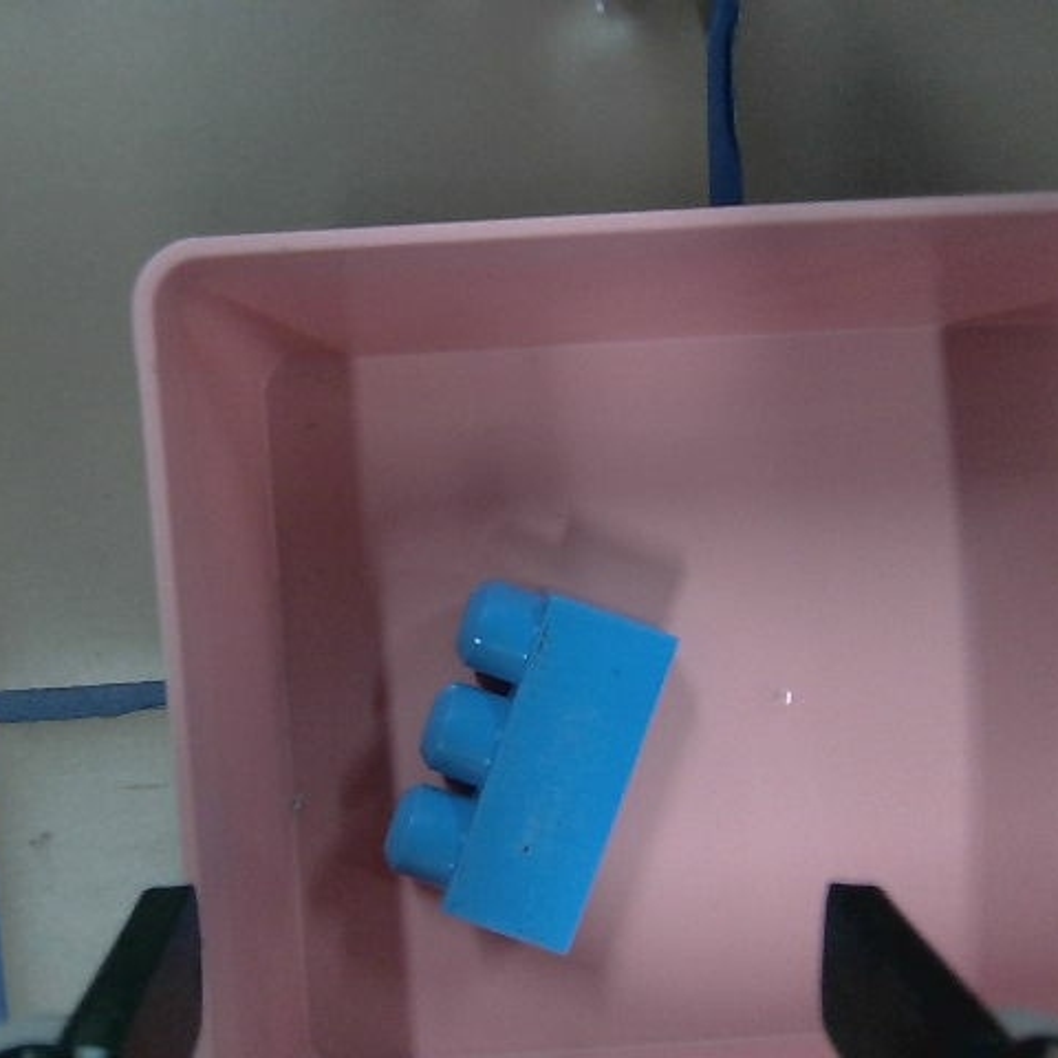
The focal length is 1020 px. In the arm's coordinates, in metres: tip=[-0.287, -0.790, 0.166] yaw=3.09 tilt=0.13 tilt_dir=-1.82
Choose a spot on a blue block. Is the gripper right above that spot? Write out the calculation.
Blue block: at (538, 754)
Spot straight below the gripper: (477, 745)
Gap right in the image ~ 0.017 m
Gap up in the image ~ -0.002 m
Image right, in the arm's axes = (cos(yaw), sin(yaw)) = (cos(3.09), sin(3.09)) = (-0.999, 0.052)
Image up, in the arm's axes = (-sin(yaw), cos(yaw)) = (-0.052, -0.999)
Move = gap right * image right + gap up * image up = 0.017 * (-0.999, 0.052) + (-0.002) * (-0.052, -0.999) = (-0.017, 0.003) m
Target = tip + move = (-0.287, -0.790) + (-0.017, 0.003) = (-0.304, -0.787) m
Length of the move = sqrt((-0.017)**2 + 0.003**2) = 0.017 m
Lined up (within 0.02 m)? 0.017 < 0.02, so yes
